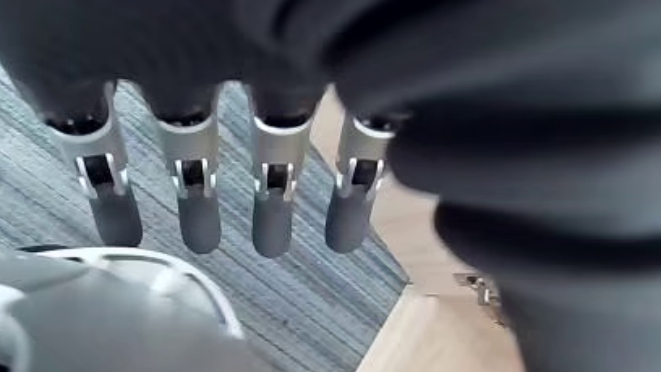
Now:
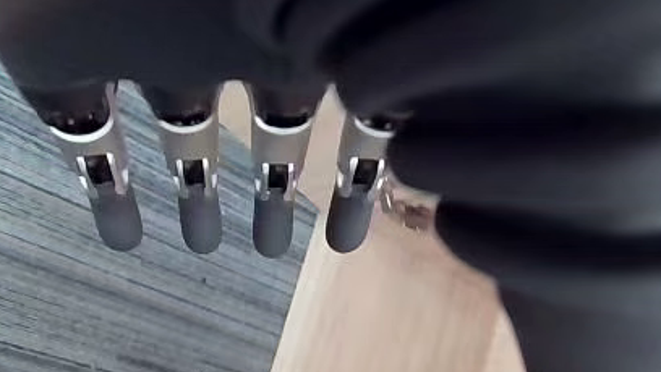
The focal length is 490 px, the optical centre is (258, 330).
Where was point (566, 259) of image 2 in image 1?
on the gripper
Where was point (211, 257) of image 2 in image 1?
[294, 300]
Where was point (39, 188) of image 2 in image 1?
[164, 205]
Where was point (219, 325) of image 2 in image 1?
[288, 368]
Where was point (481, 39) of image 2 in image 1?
on the gripper
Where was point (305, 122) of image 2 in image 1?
on the gripper
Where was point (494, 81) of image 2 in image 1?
on the gripper
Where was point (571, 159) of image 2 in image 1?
on the gripper
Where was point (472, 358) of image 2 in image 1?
out of view
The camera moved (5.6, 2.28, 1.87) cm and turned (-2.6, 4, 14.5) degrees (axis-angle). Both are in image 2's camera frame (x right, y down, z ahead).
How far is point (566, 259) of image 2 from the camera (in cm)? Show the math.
In image 1: it moves with the camera, so can't triangulate
Estimated depth ≈ 4.7 cm
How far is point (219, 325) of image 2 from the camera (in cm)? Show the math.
In image 1: (288, 368)
Lens distortion: small
Corrected for the turn = (288, 368) rotated by (2.6, -4, -14.5) degrees = (260, 341)
Disparity in x = 260 - 219 = 41 px
Pixels from centre = 260 - 258 = 2 px
Depth = (focal length * move right - pixels from centre * move ahead) / disparity = (490 * 5.6 - 2 * 1.87) / 41 = (2744 - 3.74) / 41 = 2740.26 / 41 = 66.8 cm
